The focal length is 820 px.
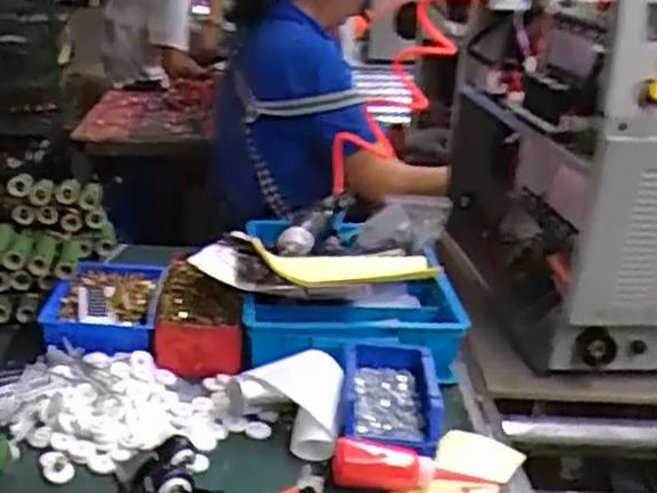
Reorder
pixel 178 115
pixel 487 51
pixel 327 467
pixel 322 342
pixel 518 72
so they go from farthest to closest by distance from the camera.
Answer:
pixel 178 115 > pixel 487 51 > pixel 518 72 > pixel 322 342 > pixel 327 467

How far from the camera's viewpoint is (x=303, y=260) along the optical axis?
1211 millimetres

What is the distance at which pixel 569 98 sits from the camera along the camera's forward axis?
1.196 meters

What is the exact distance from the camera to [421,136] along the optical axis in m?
2.090

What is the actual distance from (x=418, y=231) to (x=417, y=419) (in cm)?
47.5

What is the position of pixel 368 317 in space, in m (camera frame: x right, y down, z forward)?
(0.048, 0.092, 1.066)

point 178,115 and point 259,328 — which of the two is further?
point 178,115

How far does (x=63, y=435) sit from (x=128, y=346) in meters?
0.192

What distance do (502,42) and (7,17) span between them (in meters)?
1.647

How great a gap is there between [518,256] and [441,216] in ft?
0.545

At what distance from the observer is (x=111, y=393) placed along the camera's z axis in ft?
3.039

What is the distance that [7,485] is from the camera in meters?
0.807

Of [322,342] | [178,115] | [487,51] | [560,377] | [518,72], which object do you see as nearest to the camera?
[322,342]

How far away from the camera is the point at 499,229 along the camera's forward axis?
1489 mm

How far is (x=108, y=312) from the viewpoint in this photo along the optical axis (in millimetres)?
1106

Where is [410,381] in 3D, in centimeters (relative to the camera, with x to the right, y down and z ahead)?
(9.3, 16.1, 97.6)

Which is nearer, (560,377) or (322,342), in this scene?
(322,342)

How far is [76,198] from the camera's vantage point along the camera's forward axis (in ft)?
3.983

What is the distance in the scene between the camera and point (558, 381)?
1.120 meters

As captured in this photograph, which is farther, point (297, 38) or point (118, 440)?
point (297, 38)

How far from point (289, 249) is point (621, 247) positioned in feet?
1.444

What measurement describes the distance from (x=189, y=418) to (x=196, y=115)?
1428 mm

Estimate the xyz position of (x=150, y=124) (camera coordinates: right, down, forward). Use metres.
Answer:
(-0.500, -0.339, 2.266)
